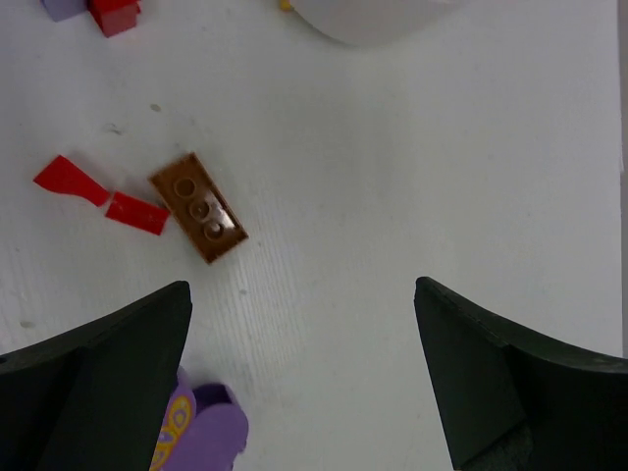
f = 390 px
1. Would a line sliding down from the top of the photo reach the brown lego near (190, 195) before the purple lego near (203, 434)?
yes
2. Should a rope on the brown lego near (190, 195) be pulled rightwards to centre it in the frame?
yes
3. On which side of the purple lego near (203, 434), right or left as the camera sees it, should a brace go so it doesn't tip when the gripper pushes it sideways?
left
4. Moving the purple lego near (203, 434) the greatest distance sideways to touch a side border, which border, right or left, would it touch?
right
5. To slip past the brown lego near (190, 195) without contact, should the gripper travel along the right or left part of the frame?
right
